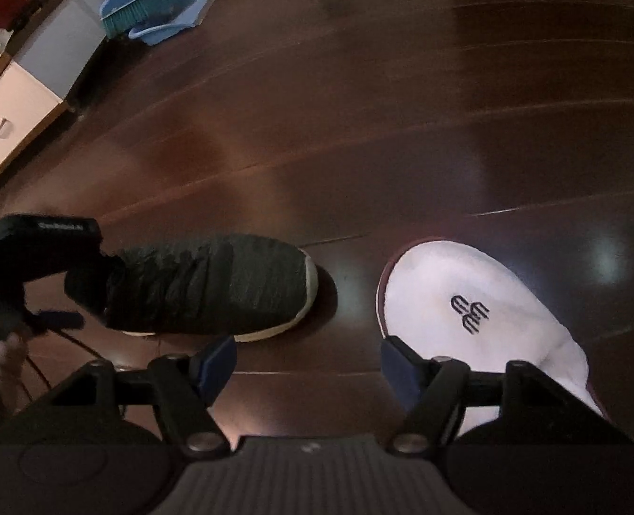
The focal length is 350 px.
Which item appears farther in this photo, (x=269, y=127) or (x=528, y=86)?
(x=269, y=127)

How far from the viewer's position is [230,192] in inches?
15.34

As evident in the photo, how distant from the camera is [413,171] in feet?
1.03

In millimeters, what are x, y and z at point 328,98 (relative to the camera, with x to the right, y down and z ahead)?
(14, -187, 388)

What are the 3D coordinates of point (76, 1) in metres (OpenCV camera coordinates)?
(-0.628, -0.680, 0.580)

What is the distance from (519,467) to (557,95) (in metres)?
0.38

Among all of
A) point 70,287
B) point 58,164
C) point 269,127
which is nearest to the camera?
point 70,287

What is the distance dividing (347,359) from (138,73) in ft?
2.48

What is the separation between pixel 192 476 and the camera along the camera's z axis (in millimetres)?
46

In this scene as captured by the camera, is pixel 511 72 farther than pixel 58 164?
No

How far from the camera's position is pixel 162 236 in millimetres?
411

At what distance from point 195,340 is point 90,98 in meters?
0.80

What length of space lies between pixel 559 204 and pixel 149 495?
0.32 meters

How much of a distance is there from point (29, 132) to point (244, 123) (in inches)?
29.90

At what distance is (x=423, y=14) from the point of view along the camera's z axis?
38.9cm

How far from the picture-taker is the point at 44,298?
19.53 inches

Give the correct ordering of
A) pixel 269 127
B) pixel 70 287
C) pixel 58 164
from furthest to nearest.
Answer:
pixel 58 164 → pixel 269 127 → pixel 70 287

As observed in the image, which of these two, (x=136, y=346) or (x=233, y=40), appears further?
(x=233, y=40)

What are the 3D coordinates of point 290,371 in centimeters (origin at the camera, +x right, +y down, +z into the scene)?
(-2.2, 9.8, 29.2)

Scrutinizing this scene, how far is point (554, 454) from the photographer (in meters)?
0.05

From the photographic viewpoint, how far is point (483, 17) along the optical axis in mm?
352

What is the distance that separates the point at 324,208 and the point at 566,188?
0.756 feet

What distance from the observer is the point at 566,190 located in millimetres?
250
